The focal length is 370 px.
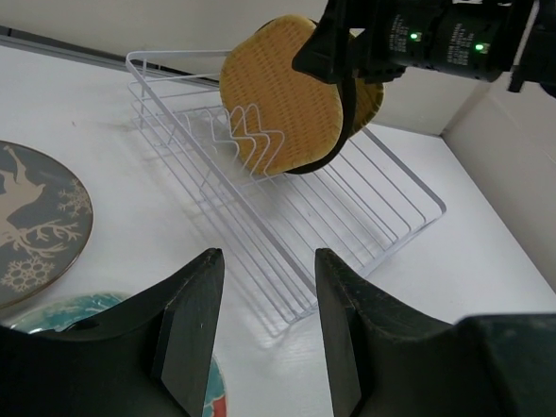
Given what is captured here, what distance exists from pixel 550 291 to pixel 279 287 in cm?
61.6

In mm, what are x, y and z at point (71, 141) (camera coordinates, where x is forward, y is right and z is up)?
(481, -269, 88)

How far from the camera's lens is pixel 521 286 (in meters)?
0.70

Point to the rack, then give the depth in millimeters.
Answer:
[383, 199], 693 millimeters

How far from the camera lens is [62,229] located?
38.5 centimetres

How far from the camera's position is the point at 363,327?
0.230ft

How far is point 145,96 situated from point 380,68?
396 mm

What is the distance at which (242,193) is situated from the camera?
0.56 metres

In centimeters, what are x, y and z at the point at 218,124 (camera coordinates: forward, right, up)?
(64.1, -10.2, 14.6)

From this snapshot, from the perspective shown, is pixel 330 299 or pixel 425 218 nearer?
pixel 330 299

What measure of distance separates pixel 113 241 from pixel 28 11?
0.40 meters

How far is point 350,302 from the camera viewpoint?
0.09m

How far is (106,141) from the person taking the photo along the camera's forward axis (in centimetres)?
50.5

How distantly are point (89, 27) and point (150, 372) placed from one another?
0.67 m

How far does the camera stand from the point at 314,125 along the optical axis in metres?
0.49

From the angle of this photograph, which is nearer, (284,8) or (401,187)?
(284,8)

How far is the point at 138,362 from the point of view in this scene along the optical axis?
2.49 inches

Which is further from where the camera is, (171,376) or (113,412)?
(171,376)
